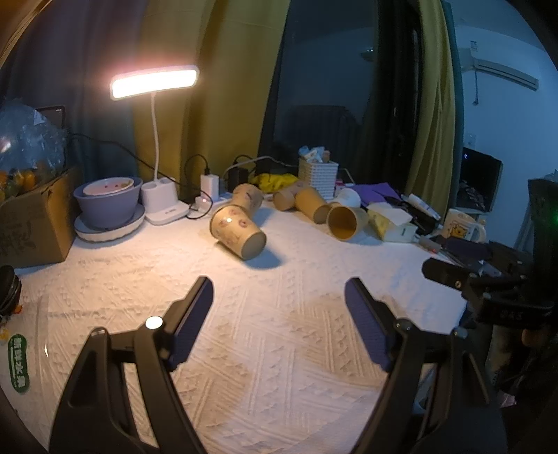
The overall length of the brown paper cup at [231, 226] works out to 4.0 inches.
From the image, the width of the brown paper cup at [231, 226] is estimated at 2.2 inches.
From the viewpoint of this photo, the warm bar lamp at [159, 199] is 17.0 inches away.
